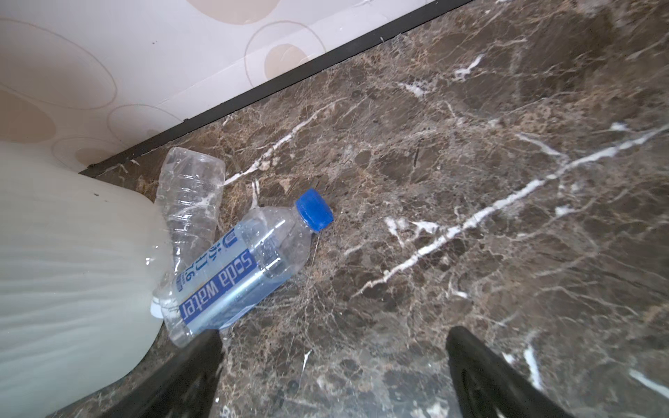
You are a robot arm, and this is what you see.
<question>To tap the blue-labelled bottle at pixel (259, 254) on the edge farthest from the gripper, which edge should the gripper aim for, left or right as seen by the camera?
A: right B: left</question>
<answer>B: left</answer>
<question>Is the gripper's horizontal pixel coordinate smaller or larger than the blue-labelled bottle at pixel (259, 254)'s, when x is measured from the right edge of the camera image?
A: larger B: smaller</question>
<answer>B: smaller</answer>
